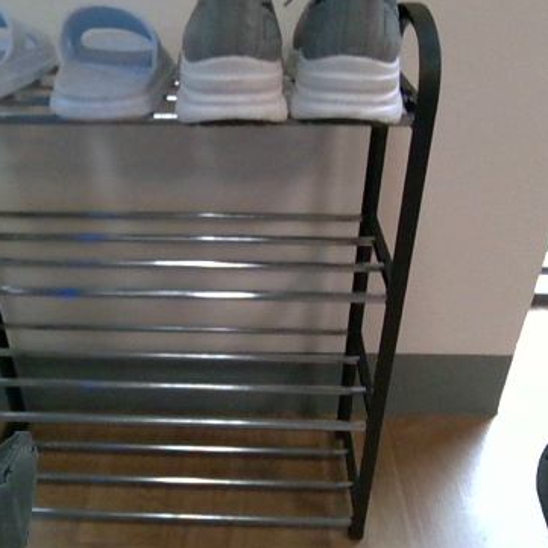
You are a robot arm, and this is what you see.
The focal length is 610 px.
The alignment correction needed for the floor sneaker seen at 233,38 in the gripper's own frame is 1 centimeter to the left and 3 centimeters up.
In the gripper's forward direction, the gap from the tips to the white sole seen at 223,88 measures 41 centimeters.
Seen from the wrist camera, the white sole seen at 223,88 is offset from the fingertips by 2 centimeters to the left.
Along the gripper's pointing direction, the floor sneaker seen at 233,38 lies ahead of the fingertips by 42 centimeters.
